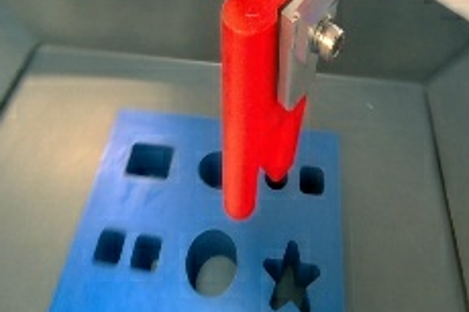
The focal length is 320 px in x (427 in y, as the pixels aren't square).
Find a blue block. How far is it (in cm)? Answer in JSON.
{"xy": [139, 308], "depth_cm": 24.8}
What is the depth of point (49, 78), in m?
0.425
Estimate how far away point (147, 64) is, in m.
0.436
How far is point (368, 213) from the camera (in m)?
0.336
